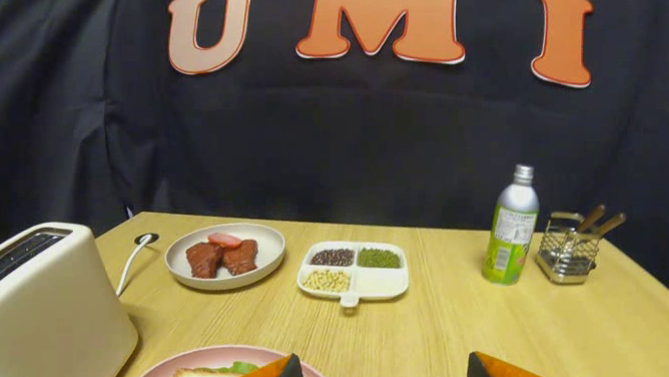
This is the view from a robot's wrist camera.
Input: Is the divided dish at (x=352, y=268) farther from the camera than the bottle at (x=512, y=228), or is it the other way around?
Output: The divided dish.
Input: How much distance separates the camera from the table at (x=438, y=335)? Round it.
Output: 34 centimeters.
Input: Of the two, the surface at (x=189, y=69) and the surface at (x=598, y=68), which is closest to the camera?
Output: The surface at (x=598, y=68).
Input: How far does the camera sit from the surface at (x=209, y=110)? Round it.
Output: 81 centimeters.
